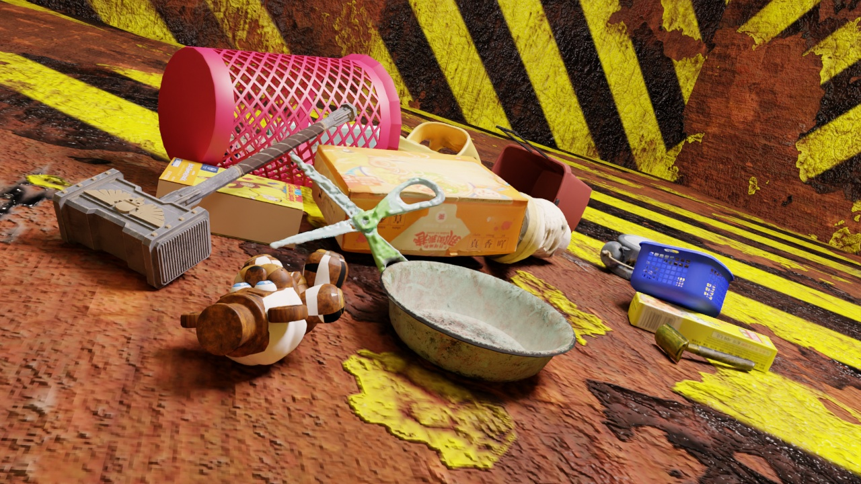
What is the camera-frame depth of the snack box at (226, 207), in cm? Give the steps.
Edge pixels: (157, 187), (302, 219)
Actual size across the line of sight ≈ 14.4 cm
Size in the image = √((302 - 157)² + (219 - 187)²) = 148 px
Focal length ≈ 620 px
Depth = focal length × actual size / size in the image = 620 × 14.4 / 148 = 60.3 cm
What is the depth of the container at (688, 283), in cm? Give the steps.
Edge pixels: (636, 260), (727, 291)
Actual size across the line of sight ≈ 11.2 cm
Size in the image = √((727 - 636)² + (291 - 260)²) = 96 px
Depth = focal length × actual size / size in the image = 620 × 11.2 / 96 = 72.3 cm
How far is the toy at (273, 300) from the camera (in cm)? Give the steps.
Edge pixels: (205, 349), (341, 255)
Actual size across the line of sight ≈ 10.2 cm
Size in the image = √((341 - 205)² + (349 - 255)²) = 165 px
Depth = focal length × actual size / size in the image = 620 × 10.2 / 165 = 38.3 cm
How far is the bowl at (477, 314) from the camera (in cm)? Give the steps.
Edge pixels: (380, 280), (574, 344)
Actual size across the line of sight ≈ 16.0 cm
Size in the image = √((574 - 380)² + (344 - 280)²) = 204 px
Depth = focal length × actual size / size in the image = 620 × 16.0 / 204 = 48.6 cm
